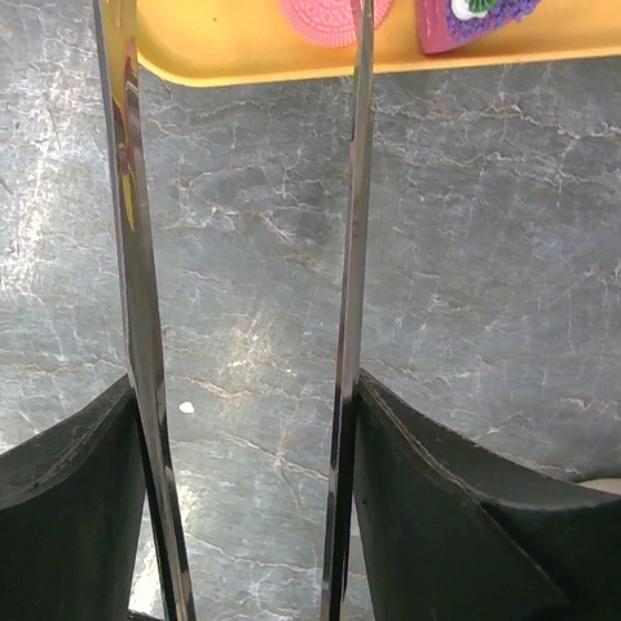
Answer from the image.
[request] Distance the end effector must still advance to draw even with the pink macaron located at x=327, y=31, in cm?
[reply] 13.1 centimetres
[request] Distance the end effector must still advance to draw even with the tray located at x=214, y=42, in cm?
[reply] 13.5 centimetres
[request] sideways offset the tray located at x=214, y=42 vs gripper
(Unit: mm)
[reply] 13 millimetres to the left
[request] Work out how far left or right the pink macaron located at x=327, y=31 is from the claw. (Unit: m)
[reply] 0.030 metres to the right
